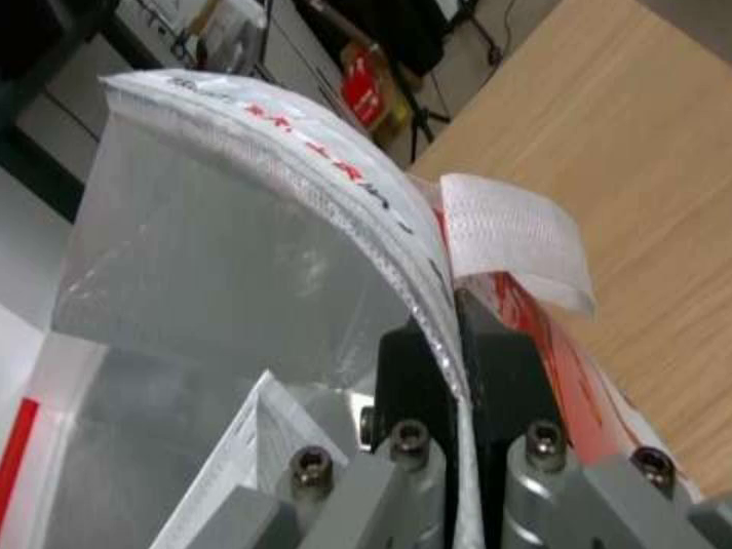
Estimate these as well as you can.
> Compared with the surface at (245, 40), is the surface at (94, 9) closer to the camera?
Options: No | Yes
Yes
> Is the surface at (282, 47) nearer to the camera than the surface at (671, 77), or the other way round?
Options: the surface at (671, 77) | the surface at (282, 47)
the surface at (671, 77)
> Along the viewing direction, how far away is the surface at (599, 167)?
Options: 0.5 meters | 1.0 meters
0.5 meters
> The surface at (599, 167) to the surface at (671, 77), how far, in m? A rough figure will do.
0.1 meters
